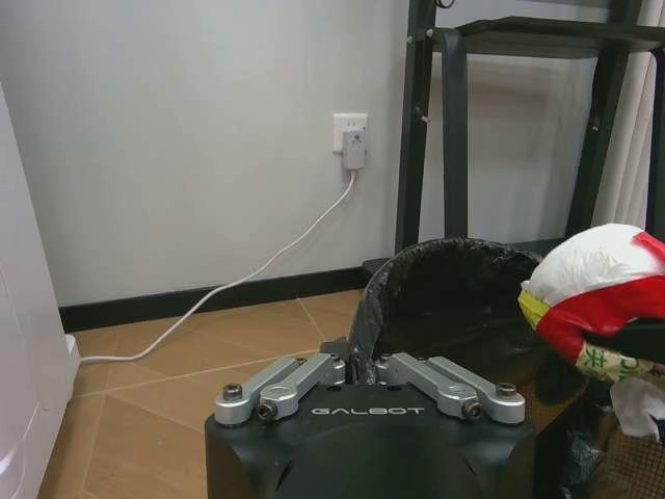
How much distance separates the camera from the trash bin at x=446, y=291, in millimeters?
~267 millimeters

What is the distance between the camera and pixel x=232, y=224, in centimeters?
~91.7 centimeters

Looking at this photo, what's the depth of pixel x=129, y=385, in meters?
~0.711 meters

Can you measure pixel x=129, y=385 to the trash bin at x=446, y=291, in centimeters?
~65.1 centimeters

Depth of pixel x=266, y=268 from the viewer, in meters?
~0.984 meters

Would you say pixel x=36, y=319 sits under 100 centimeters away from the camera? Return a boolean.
true

